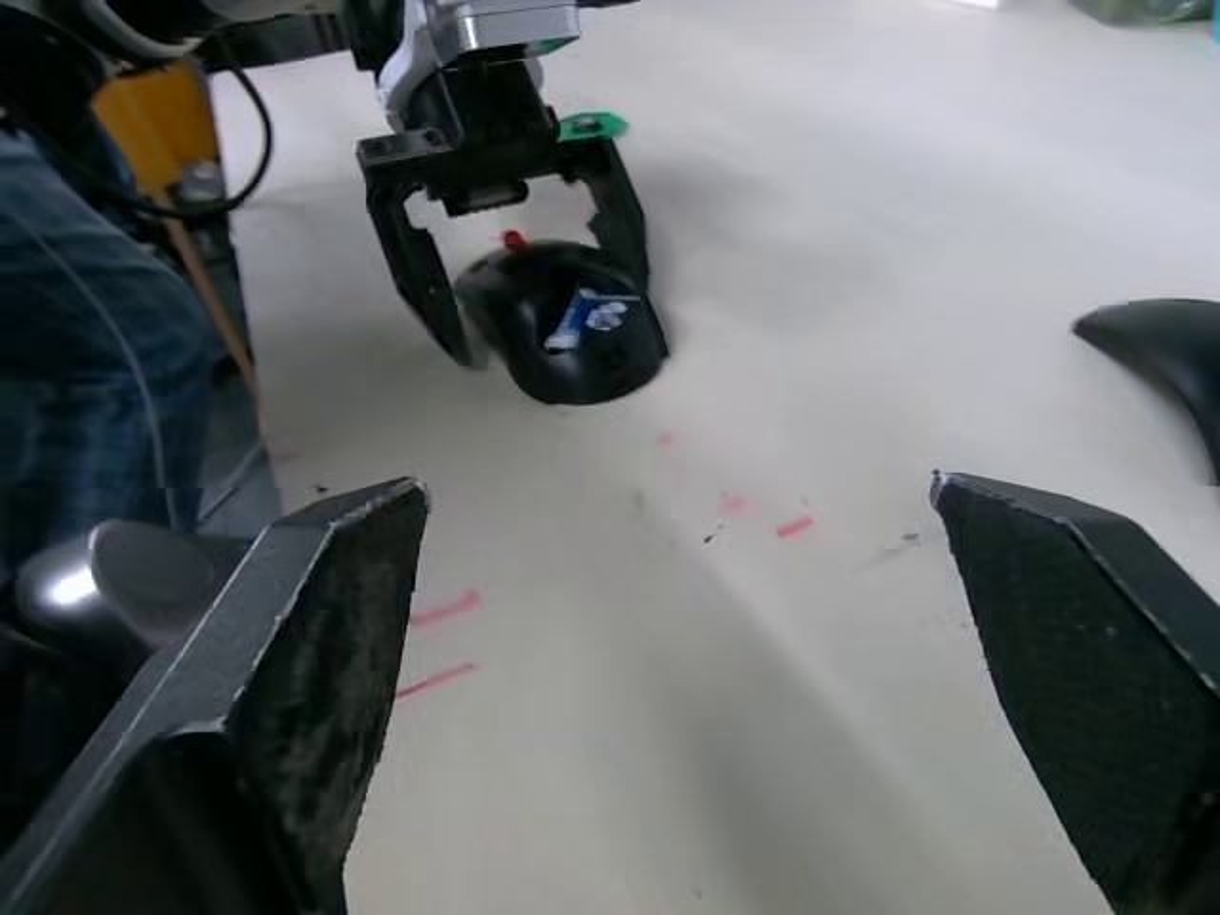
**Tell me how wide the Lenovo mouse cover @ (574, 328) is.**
2.2 inches.

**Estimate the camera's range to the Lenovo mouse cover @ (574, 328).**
10.3 inches.

